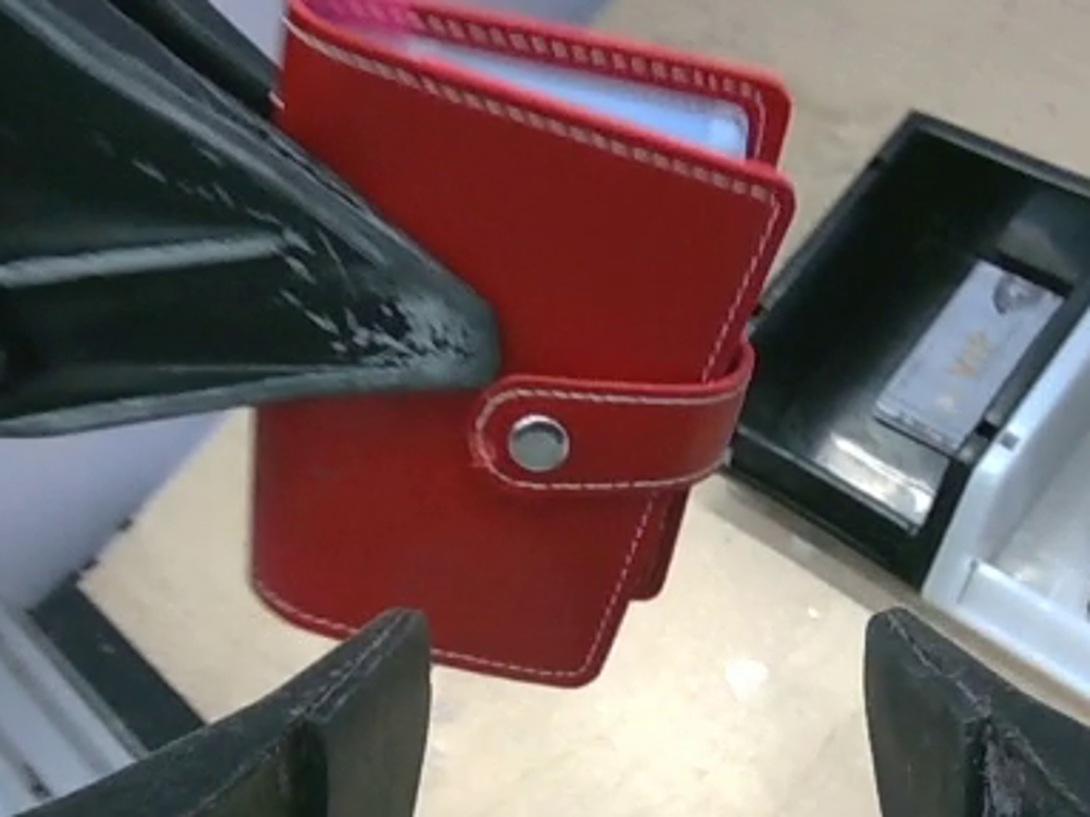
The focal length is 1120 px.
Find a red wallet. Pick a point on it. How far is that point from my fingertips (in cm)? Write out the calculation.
Where the fingertips would meet: pixel (644, 635), depth: about 15.0 cm
Red wallet: pixel (587, 175), depth: about 16.1 cm
Forward = object depth - fingertip depth = 16.1 - 15.0 = 1.1 cm
Right of the fingertips: about -0.8 cm
Down from the fingertips: about -6.5 cm
Straight-line distance = sqrt(forward^2 + right^2 + down^2) = sqrt(1.1^2 + (-0.8)^2 + (-6.5)^2) = 6.6 cm
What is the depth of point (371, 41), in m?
0.154
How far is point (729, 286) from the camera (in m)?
0.171
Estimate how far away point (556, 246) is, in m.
0.167
